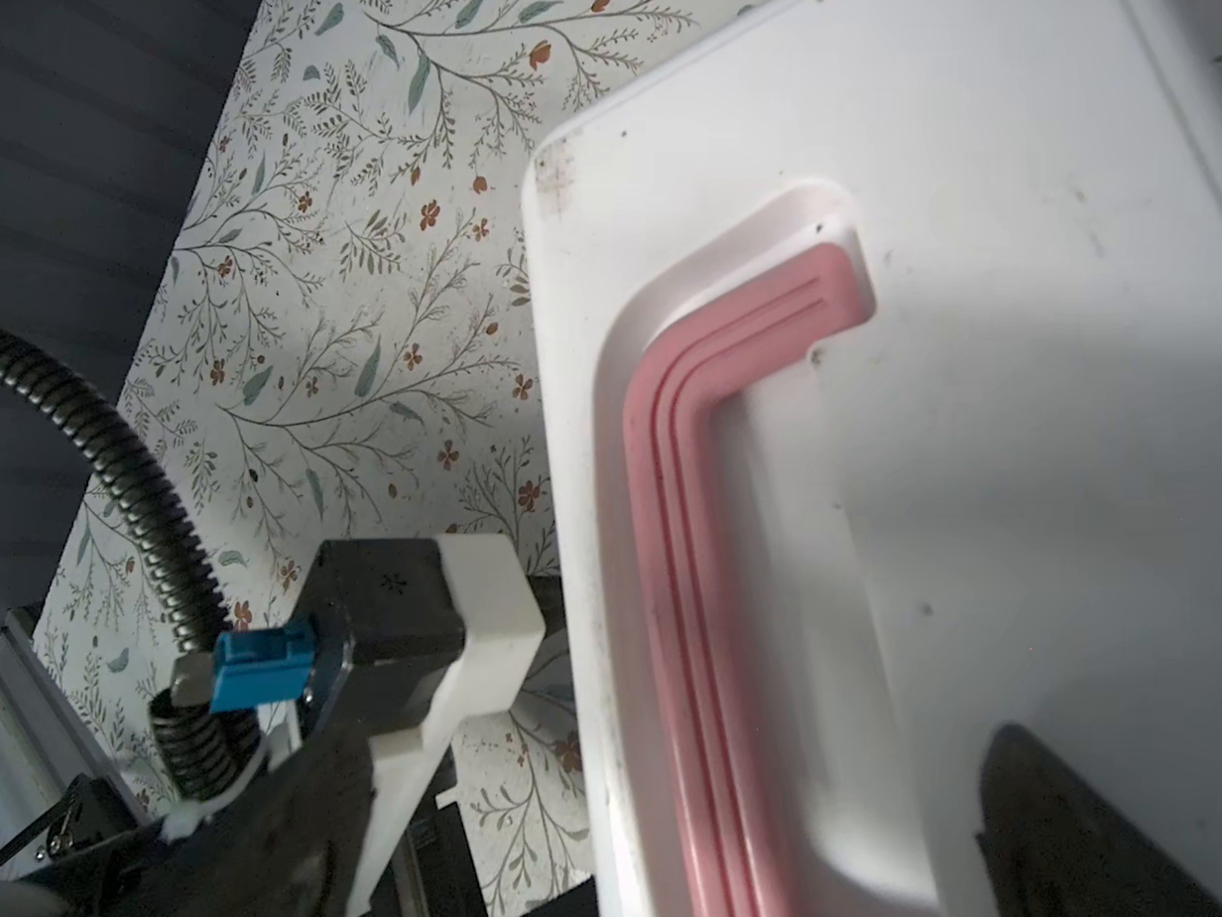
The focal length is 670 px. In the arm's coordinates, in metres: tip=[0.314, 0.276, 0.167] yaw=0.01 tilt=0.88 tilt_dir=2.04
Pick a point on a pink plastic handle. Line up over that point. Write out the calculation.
Pink plastic handle: at (758, 328)
Spot straight below the gripper: (747, 728)
Offset right in the image ≈ 0.006 m
Offset up in the image ≈ 0.070 m
Image right, in the arm's axes = (cos(yaw), sin(yaw)) = (cos(0.01), sin(0.01)) = (1.000, 0.010)
Image up, in the arm's axes = (-sin(yaw), cos(yaw)) = (-0.010, 1.000)
Move = offset right × image right + offset up × image up = 0.006 × (1.000, 0.010) + 0.070 × (-0.010, 1.000) = (0.005, 0.070) m
Goal = tip + move = (0.314, 0.276) + (0.005, 0.070) = (0.319, 0.346) m
Length of the move = √(0.005² + 0.070²) = 0.070 m
Already lined up (within 0.02 m)? 0.070 ≥ 0.02, so no
